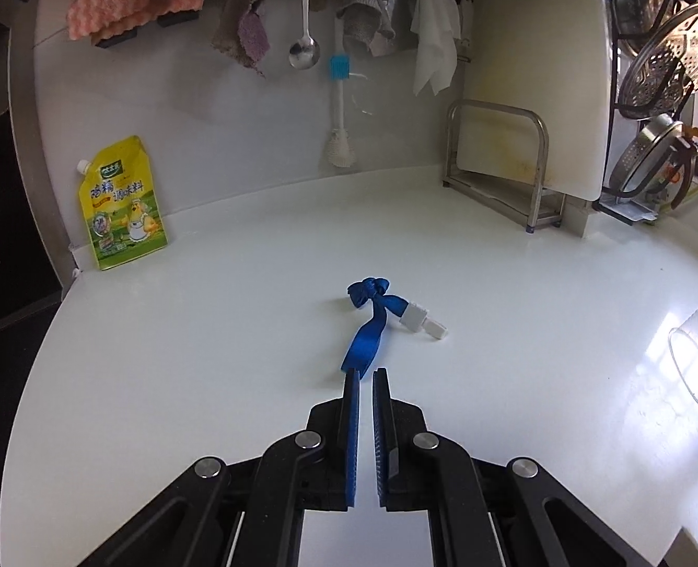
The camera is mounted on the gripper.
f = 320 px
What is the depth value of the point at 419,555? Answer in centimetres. 11.4 cm
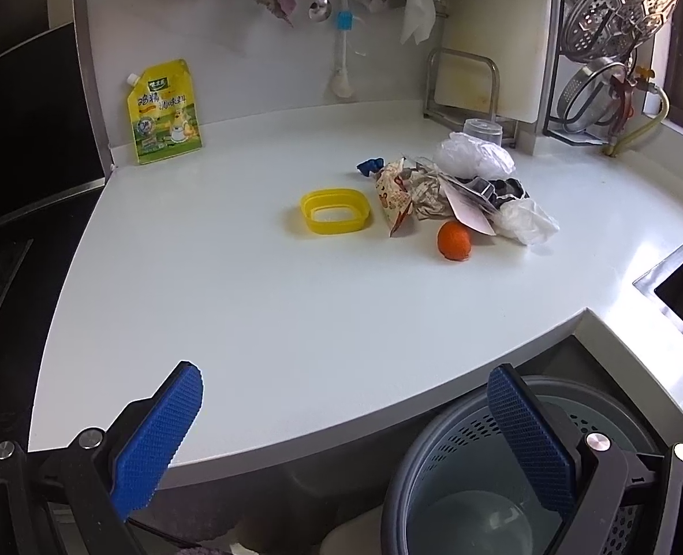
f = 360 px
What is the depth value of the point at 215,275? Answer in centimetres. 31.3 cm
